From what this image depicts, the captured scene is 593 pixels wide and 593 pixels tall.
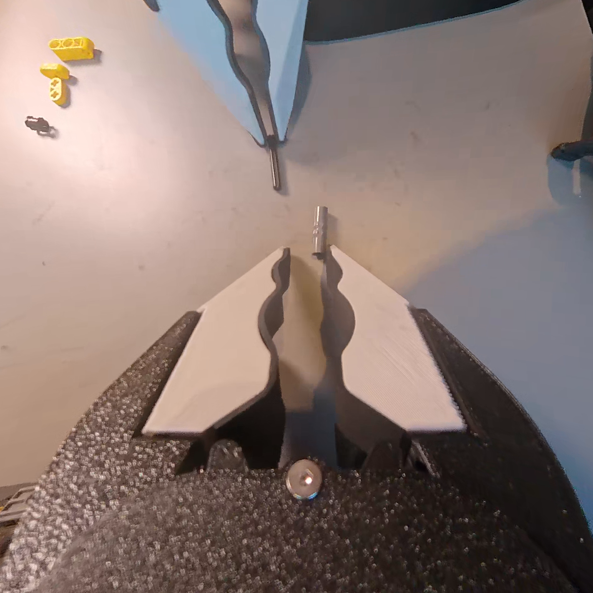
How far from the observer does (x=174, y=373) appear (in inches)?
3.07

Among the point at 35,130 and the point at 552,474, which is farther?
the point at 35,130

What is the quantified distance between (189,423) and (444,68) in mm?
208

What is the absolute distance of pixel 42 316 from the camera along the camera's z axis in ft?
0.55

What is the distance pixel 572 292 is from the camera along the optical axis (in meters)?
0.14

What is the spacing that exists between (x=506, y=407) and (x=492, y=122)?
156 mm

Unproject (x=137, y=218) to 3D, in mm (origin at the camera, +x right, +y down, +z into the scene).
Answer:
(-85, -43, 169)

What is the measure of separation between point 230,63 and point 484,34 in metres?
0.14

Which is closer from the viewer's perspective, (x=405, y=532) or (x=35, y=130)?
(x=405, y=532)

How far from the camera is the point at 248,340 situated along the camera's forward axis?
0.09 m

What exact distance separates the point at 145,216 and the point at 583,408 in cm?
22.8

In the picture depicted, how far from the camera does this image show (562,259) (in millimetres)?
140

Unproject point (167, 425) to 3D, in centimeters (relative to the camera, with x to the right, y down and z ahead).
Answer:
(-2.6, 2.6, 6.7)

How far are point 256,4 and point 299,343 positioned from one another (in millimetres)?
144

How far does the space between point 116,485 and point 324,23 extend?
222mm

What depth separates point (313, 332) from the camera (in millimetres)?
149

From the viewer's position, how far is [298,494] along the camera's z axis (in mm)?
52

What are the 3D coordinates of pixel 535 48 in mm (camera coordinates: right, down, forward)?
(132, -137, 157)

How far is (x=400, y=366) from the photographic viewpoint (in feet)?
0.25

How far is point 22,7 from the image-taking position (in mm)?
201
